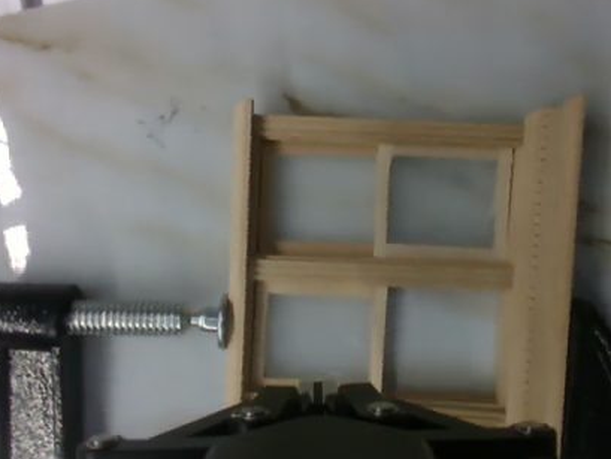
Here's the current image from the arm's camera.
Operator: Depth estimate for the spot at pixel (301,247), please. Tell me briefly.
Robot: The spot at pixel (301,247) lies at roughly 30.9 cm from the camera.
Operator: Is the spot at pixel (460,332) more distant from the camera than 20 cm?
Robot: yes
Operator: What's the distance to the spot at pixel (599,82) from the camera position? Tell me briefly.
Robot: In this image, the depth of the spot at pixel (599,82) is roughly 29.7 cm.
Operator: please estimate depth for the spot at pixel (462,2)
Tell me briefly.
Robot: Looking through the camera, the spot at pixel (462,2) is about 29.7 cm away.
